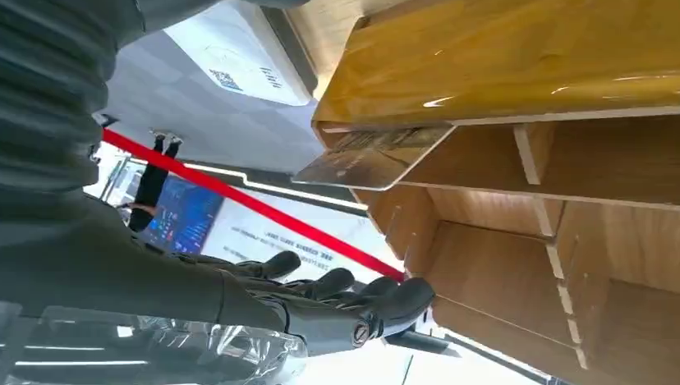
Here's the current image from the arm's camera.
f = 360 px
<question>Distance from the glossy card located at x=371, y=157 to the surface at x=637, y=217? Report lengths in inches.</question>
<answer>5.0 inches.</answer>
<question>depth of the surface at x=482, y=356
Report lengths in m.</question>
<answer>3.209 meters.</answer>
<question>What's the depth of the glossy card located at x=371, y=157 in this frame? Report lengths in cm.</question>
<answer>12.8 centimeters.</answer>
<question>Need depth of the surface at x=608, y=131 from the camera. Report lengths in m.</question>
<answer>0.112 meters.</answer>
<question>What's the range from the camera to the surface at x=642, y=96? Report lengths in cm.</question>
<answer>8.1 centimeters.</answer>
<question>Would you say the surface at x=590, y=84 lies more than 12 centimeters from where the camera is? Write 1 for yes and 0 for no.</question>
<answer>0</answer>
